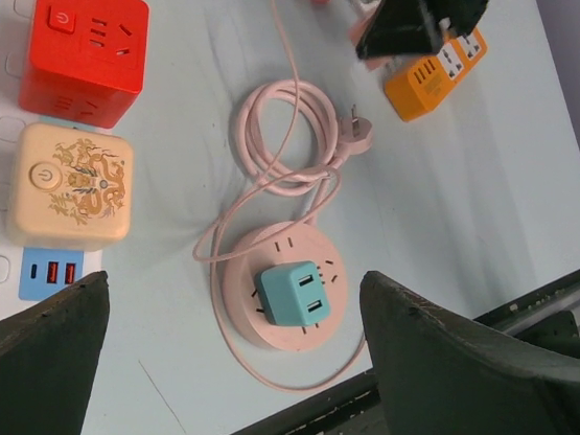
The distance from the camera to the point at (x=26, y=190) is 19.8 cm.
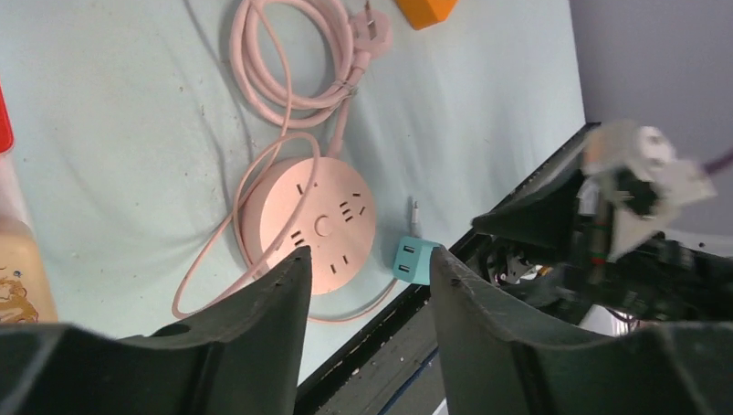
The distance from the camera to the point at (x=70, y=122) is 21.2 cm.
